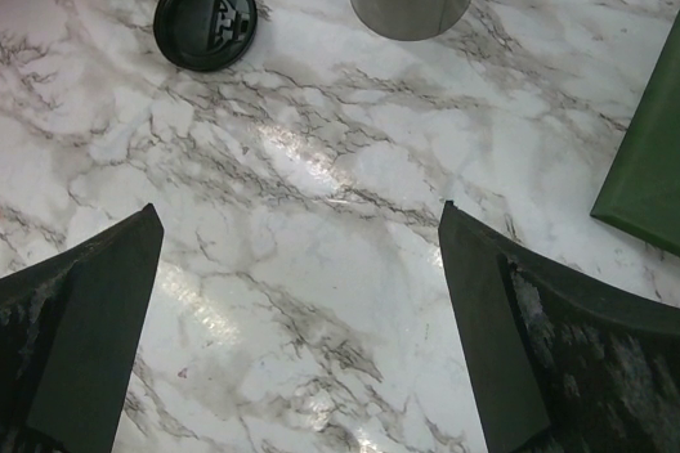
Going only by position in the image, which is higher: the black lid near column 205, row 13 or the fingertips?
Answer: The black lid near column 205, row 13
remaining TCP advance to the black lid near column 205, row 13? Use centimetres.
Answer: About 30.2 centimetres
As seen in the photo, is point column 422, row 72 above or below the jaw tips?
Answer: Above
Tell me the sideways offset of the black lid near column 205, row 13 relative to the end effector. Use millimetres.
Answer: Left 91 millimetres
